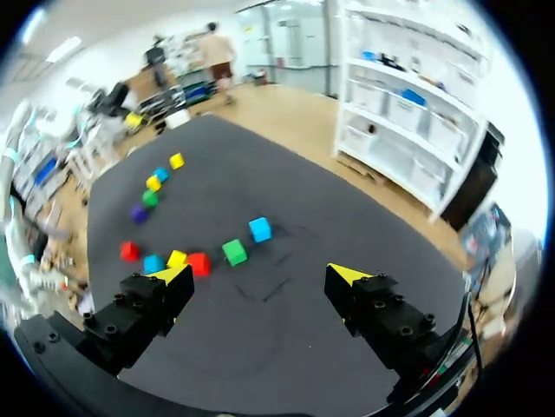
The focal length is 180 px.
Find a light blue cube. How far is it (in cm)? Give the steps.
Location: (261, 229)
Opposite edges: (257, 219), (264, 239)
Apparent size = sqrt((264 - 257)^2 + (239 - 219)^2) = 21 px
Physical size ≈ 3.9 cm
Distance = focal length * physical size / apparent size = 180 * 3.9 / 21 = 33.4 cm
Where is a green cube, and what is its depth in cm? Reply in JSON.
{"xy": [234, 251], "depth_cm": 29.3}
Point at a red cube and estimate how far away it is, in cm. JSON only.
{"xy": [199, 261], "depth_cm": 28.4}
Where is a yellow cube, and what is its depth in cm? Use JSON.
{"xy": [176, 161], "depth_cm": 50.9}
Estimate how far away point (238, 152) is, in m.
0.536
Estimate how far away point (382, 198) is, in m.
1.314
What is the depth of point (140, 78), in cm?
235.7
